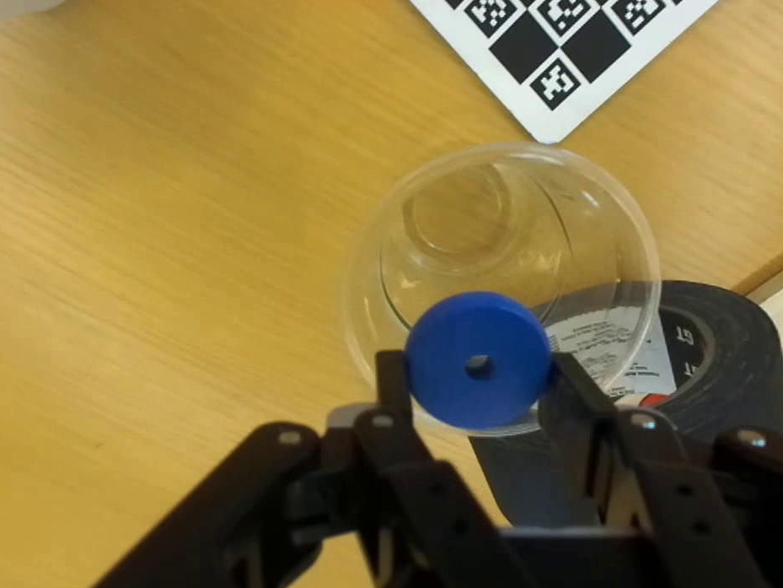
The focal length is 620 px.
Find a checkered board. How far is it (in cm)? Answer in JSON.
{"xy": [554, 51], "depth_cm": 24.9}
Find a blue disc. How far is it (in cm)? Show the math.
Position in the image: (479, 357)
Edge pixels: (469, 293), (488, 427)
Apparent size = sqrt((488 - 469)^2 + (427 - 293)^2) = 135 px
True size ≈ 3.8 cm
Distance = focal length * true size / apparent size = 620 * 3.8 / 135 = 17.5 cm
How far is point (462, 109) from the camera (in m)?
0.266
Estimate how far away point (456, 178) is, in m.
0.275
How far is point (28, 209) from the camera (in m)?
0.290
